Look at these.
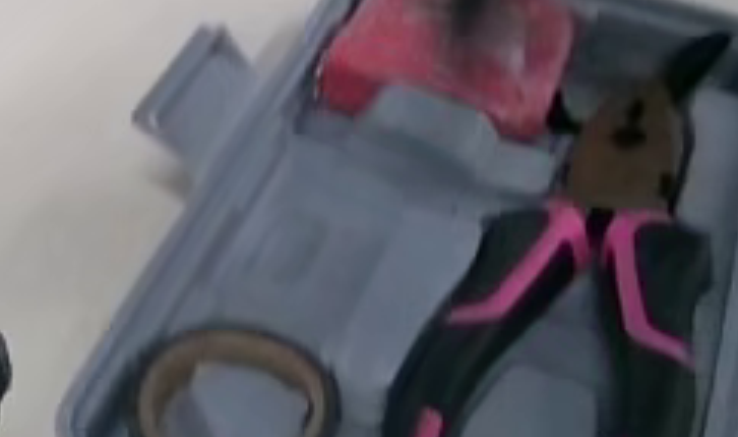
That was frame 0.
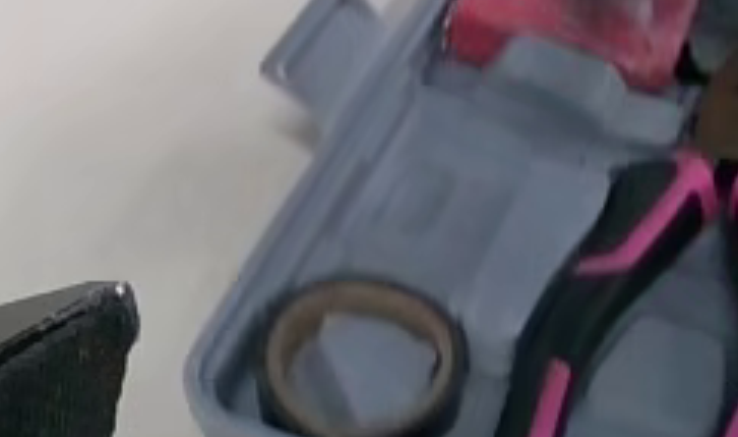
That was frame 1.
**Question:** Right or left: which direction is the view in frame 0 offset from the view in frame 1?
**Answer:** right

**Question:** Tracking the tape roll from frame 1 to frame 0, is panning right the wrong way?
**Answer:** yes

